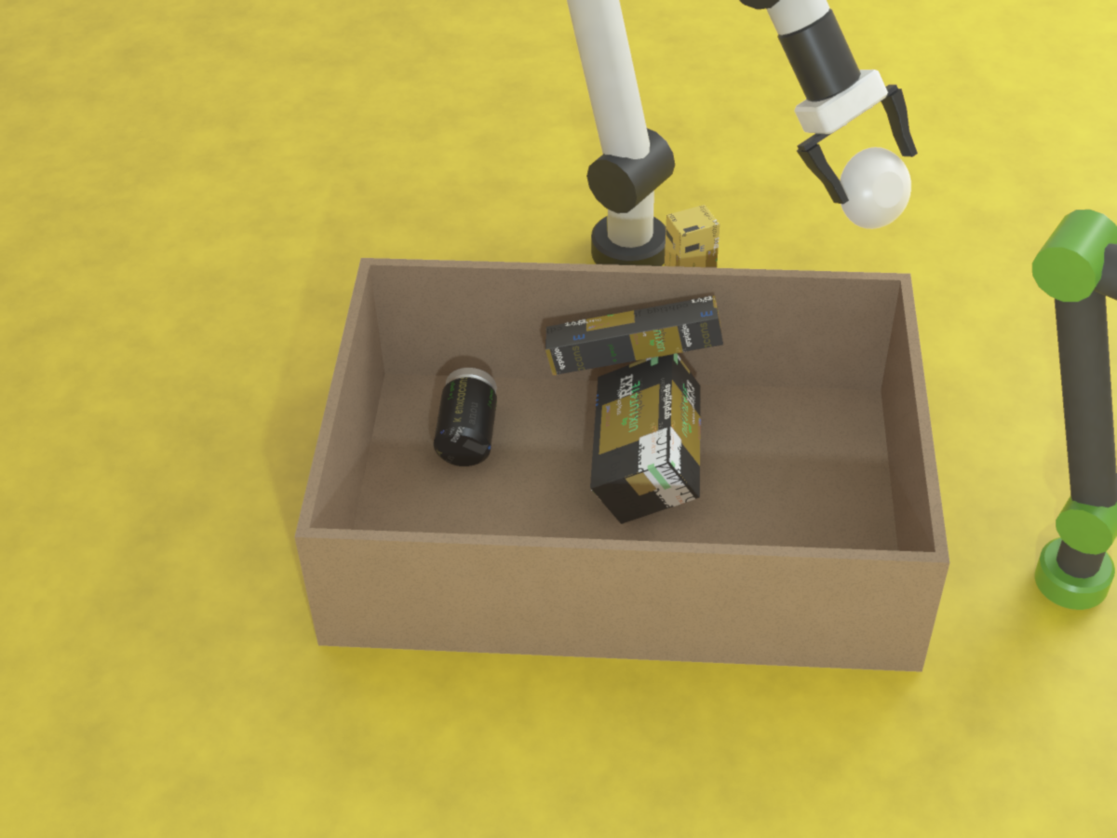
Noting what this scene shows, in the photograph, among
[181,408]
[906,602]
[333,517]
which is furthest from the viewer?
[181,408]

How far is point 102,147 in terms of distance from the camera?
2.172 m

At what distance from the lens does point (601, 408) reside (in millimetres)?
1714

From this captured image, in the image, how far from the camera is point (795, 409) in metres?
1.791

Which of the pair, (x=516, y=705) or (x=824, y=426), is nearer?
(x=516, y=705)

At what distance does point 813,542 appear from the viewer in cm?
165.5

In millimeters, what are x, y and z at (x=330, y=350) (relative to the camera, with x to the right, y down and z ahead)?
(-272, -82, 1878)

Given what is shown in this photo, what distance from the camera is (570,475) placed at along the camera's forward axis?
5.668ft

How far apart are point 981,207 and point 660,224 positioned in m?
0.429

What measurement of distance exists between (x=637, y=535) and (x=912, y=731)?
35.1cm

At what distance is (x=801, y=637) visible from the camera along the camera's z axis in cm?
151.5

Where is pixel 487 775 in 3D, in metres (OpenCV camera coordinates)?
(-0.067, 0.334, 1.471)

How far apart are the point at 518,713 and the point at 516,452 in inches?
13.47

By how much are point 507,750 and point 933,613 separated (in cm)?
42.1

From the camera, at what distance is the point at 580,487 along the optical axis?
1715mm

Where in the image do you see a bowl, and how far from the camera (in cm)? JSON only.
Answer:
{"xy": [875, 187], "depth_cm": 165.1}

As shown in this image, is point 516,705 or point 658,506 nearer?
point 516,705

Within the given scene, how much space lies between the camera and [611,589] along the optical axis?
1.482 m
